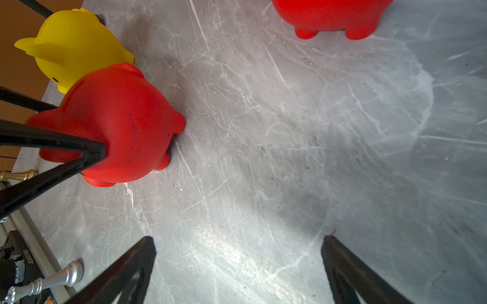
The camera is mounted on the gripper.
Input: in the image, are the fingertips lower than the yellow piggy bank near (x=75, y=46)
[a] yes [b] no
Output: [a] yes
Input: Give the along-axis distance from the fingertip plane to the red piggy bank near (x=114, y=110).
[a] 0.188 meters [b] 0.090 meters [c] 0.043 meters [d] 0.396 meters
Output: [b] 0.090 meters
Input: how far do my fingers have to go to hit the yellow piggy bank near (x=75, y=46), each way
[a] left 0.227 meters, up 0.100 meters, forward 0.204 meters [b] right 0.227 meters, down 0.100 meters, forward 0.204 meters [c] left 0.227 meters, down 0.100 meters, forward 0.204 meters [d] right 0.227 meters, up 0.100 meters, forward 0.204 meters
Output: [a] left 0.227 meters, up 0.100 meters, forward 0.204 meters
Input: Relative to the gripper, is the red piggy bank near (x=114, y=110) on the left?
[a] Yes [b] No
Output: [a] Yes
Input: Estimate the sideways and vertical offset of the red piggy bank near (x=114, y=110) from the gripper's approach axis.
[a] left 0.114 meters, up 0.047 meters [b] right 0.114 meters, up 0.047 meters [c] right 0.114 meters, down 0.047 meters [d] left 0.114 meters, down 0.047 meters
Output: [a] left 0.114 meters, up 0.047 meters
